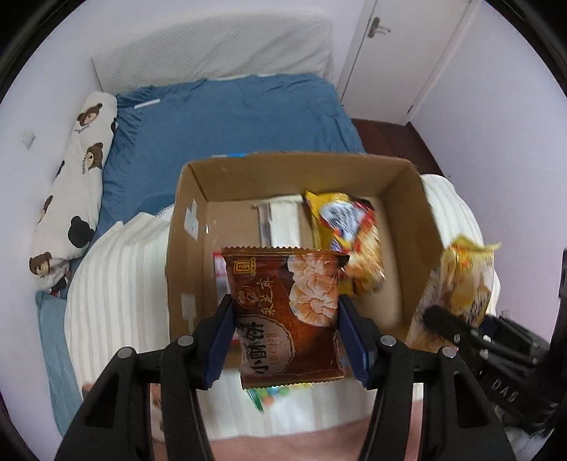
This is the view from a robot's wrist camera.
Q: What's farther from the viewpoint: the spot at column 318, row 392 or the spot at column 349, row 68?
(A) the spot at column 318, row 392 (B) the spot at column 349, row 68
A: B
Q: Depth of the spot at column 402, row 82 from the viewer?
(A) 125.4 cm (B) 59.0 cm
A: A
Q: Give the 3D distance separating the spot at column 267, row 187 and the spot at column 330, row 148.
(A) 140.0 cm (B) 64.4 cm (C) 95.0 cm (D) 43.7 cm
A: B
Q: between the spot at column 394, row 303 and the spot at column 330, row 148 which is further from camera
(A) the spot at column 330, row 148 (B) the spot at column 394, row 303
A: A
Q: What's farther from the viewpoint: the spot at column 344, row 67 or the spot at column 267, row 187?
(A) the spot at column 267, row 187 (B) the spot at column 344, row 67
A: B
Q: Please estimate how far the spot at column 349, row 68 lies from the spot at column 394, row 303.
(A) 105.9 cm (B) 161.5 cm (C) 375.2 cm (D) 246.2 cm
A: B
